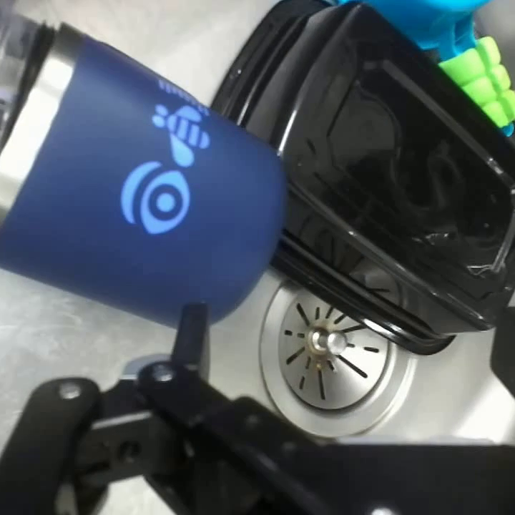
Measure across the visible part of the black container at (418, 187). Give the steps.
True span: about 21.9 cm
Edges: (234, 62), (510, 295)
Span in pixels = sqrt((510 - 234)^2 + (295 - 62)^2) = 361 px
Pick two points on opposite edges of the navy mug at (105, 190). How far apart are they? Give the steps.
True span: about 8.0 cm
Edges: (67, 289), (153, 72)
Span in pixels = sqrt((153 - 67)^2 + (289 - 72)^2) = 233 px
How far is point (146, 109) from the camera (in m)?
0.169
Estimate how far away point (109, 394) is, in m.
0.116
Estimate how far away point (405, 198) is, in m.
0.275
